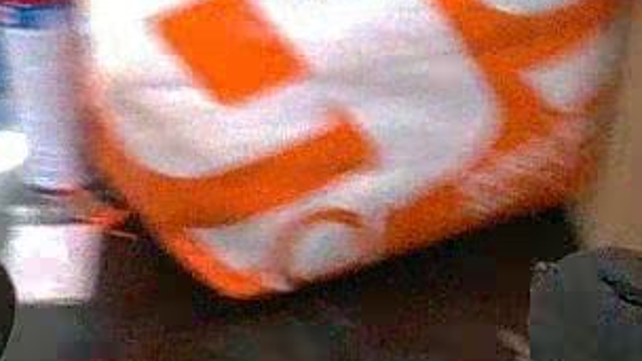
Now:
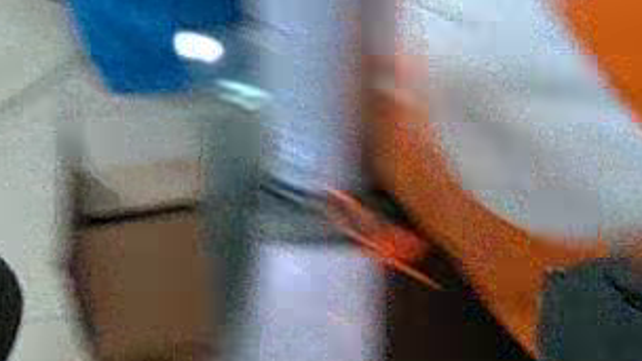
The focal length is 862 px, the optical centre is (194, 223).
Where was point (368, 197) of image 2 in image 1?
[91, 190]
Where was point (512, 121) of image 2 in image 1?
[149, 105]
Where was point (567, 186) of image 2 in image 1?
[185, 144]
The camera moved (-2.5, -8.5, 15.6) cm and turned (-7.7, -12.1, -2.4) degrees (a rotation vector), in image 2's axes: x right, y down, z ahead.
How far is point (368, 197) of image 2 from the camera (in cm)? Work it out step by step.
Same point in image 1: (91, 190)
Lens distortion: small
Corrected for the turn = (91, 190) rotated by (7.7, 12.1, 2.4) degrees = (278, 72)
Shift in y = 72 - 197 = -125 px
Pixels from centre = 72 - 223 = -151 px
Depth = (focal length * move down - pixels from centre * move ahead) / shift = (862 * (-8.5) - (-151) * 15.6) / (-125) = (-7327 - (-2355.6)) / (-125) = -4971.4 / (-125) = 39.8 cm
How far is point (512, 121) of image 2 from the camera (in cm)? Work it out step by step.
Same point in image 1: (149, 105)
Lens distortion: small
Corrected for the turn = (149, 105) rotated by (7.7, 12.1, 2.4) degrees = (342, -17)
Shift in x = 342 - 512 = -170 px
Pixels from centre = 342 - 194 = 148 px
Depth = (focal length * move right - pixels from centre * move ahead) / shift = (862 * (-2.5) - 148 * 15.6) / (-170) = (-2155 - 2308.8) / (-170) = -4463.8 / (-170) = 26.3 cm
